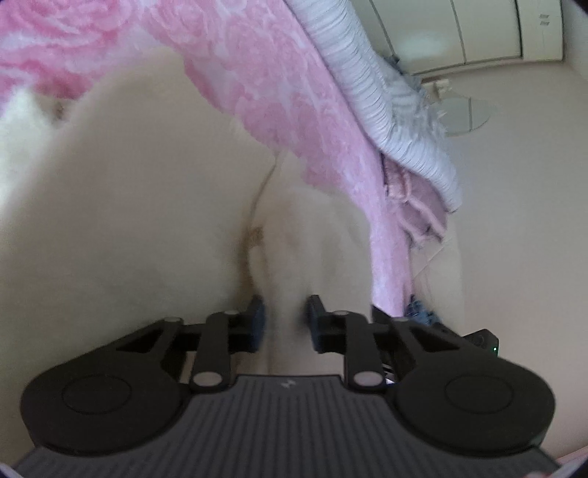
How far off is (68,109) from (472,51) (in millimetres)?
2514

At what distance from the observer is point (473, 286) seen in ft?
3.74

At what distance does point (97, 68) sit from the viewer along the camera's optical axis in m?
0.11

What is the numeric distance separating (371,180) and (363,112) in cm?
19.3

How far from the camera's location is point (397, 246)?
0.96 meters

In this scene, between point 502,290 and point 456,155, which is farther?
point 456,155

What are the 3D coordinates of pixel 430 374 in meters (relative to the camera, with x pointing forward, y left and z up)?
(0.057, -0.036, -0.034)

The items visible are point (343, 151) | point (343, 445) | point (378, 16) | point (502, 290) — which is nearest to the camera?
point (343, 445)

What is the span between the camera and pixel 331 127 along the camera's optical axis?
50.3cm

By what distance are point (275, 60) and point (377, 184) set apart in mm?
555

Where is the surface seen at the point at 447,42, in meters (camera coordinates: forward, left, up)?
(1.418, -1.214, 1.498)

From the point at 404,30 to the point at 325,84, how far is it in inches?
64.67

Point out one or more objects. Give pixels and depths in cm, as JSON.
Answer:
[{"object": "cream garment", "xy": [147, 221], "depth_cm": 12.6}, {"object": "pink rose blanket", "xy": [265, 96], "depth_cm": 29.3}, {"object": "white ribbed bedding", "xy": [371, 74], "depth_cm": 59.2}]

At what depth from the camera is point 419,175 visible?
882mm

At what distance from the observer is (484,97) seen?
144.9cm

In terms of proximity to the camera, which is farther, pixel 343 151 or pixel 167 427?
pixel 343 151

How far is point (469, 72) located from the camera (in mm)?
1572

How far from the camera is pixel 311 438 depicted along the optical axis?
44mm
